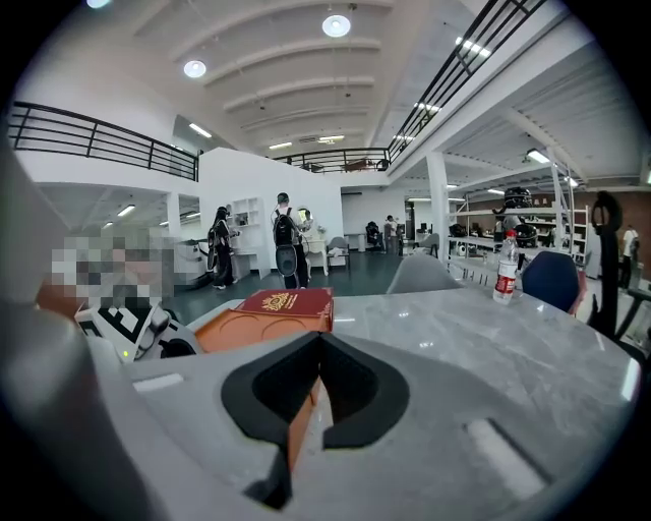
1. What is the distance between the camera and the surface at [334, 157]?
Around 4.67 meters.
2. From the camera's point of view, how much farther is the surface at [358, 237] than the surface at [376, 339]?
The gap is 5.09 meters.
3. Find any box and give the pixel.
[250, 328]
